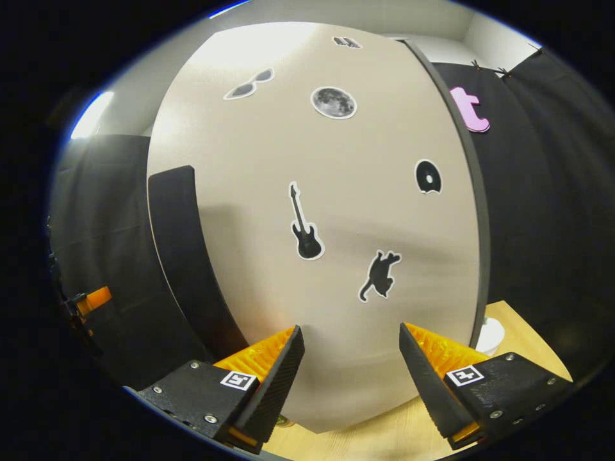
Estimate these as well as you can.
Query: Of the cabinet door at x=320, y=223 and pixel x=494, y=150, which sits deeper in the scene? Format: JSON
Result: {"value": "pixel x=494, y=150"}
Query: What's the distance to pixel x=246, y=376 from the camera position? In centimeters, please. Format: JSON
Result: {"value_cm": 6.9}
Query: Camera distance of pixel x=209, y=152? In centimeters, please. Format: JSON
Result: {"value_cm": 13.1}
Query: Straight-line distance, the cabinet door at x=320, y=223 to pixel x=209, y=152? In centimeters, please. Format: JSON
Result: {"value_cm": 10.5}
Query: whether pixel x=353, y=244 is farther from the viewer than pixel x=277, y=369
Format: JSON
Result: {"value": true}
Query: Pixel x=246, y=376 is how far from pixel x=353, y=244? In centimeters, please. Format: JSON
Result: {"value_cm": 12.5}
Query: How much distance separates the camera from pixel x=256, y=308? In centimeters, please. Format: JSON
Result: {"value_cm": 13.9}
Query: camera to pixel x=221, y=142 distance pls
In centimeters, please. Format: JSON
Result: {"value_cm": 13.3}
